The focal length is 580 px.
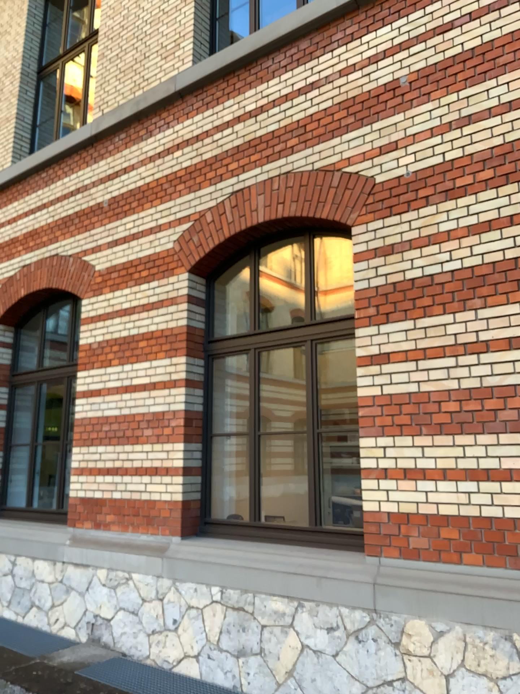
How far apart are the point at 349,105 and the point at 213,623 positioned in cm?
418

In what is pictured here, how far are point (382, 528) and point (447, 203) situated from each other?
2230mm

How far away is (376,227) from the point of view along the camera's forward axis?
4238mm

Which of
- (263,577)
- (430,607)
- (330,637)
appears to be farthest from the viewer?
(263,577)

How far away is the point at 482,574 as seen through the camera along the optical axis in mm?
3338

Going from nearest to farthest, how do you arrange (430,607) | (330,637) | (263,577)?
1. (430,607)
2. (330,637)
3. (263,577)

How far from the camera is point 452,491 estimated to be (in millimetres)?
3596

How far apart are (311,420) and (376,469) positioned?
0.82 meters

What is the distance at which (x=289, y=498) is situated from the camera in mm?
4660

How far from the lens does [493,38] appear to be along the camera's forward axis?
3898mm

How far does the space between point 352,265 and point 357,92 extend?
4.77ft

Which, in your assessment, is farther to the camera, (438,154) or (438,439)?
(438,154)

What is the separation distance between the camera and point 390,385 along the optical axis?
13.0ft

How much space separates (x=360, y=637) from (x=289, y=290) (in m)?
2.67

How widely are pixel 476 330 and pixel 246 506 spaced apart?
2.36 m

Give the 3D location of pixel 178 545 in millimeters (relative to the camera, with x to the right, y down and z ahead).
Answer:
(-662, 1694, 4773)

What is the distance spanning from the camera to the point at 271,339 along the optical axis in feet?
16.1

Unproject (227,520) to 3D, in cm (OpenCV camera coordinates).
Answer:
(-26, 151, 484)

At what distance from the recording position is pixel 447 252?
12.7 feet

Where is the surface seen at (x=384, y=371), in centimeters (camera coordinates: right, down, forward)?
(87, 22, 402)

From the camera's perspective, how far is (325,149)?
4676 mm

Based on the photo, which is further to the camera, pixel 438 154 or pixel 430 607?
pixel 438 154

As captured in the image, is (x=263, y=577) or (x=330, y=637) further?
(x=263, y=577)
